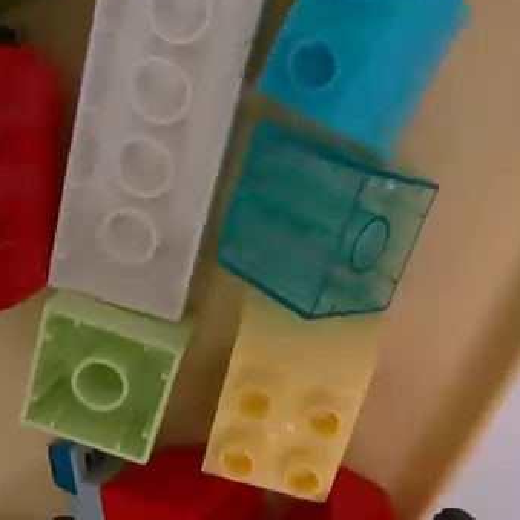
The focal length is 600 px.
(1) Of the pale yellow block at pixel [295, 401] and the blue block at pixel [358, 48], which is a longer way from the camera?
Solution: Farther: the pale yellow block
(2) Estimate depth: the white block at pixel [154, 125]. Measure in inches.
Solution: It's about 4.9 in away.
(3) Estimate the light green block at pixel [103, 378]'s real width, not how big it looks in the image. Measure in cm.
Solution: I'd say 3.2 cm.
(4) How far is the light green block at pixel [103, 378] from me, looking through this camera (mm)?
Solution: Somewhere near 140 mm.
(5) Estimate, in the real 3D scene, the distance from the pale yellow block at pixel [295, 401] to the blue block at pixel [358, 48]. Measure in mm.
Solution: Best guess: 76 mm.
